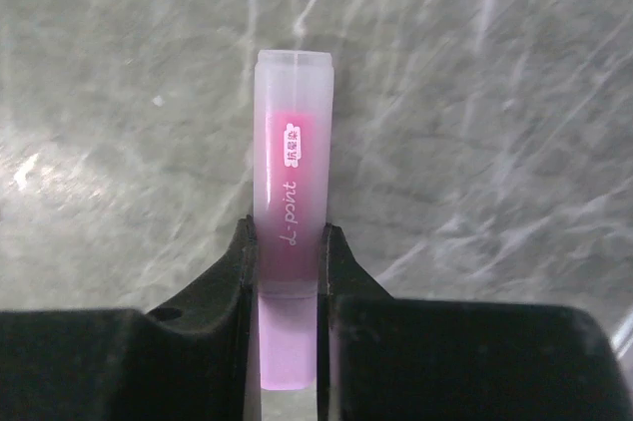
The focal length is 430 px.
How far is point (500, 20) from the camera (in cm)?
13.5
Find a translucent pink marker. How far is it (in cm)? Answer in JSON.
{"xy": [295, 77], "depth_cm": 12.4}
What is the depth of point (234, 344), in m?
0.084
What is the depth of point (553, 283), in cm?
16.8
